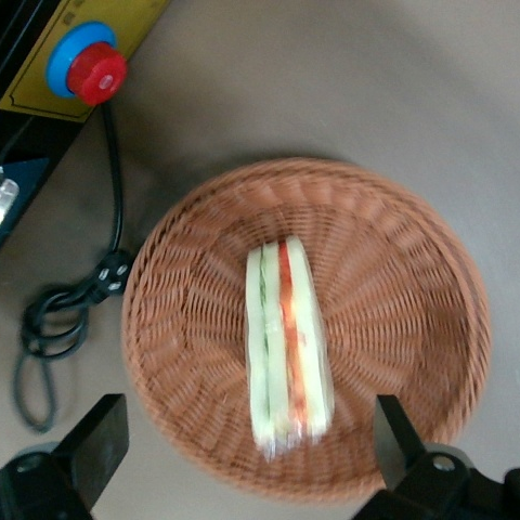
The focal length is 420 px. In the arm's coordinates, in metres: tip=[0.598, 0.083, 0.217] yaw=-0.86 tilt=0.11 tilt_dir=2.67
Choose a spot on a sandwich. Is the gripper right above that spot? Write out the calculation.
Sandwich: at (286, 341)
Where the gripper would land: (289, 292)
Offset right in the picture ≈ 0.000 m
Offset up in the picture ≈ -0.029 m
Picture right, in the arm's axes = (cos(yaw), sin(yaw)) = (cos(-0.86), sin(-0.86)) = (0.652, -0.758)
Picture up, in the arm's axes = (-sin(yaw), cos(yaw)) = (0.758, 0.652)
Move = offset right · picture right + offset up · picture up = 0.000 · (0.652, -0.758) + (-0.029) · (0.758, 0.652) = (-0.022, -0.019) m
Goal = tip + move = (0.598, 0.083) + (-0.022, -0.019) = (0.576, 0.064) m
Distance to move = √((-0.022)² + (-0.019)²) = 0.029 m
Lined up (within 0.02 m)? 0.029 ≥ 0.02, so no
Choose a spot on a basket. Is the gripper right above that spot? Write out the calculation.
Basket: at (403, 294)
Where the gripper would land: (289, 292)
Offset right in the picture ≈ 0.093 m
Offset up in the picture ≈ -0.014 m
Picture right, in the arm's axes = (cos(yaw), sin(yaw)) = (cos(-0.86), sin(-0.86)) = (0.652, -0.758)
Picture up, in the arm's axes = (-sin(yaw), cos(yaw)) = (0.758, 0.652)
Move = offset right · picture right + offset up · picture up = 0.093 · (0.652, -0.758) + (-0.014) · (0.758, 0.652) = (0.050, -0.080) m
Goal = tip + move = (0.598, 0.083) + (0.050, -0.080) = (0.648, 0.003) m
Distance to move = √(0.050² + (-0.080)²) = 0.094 m
Lined up (within 0.02 m)? 0.094 ≥ 0.02, so no
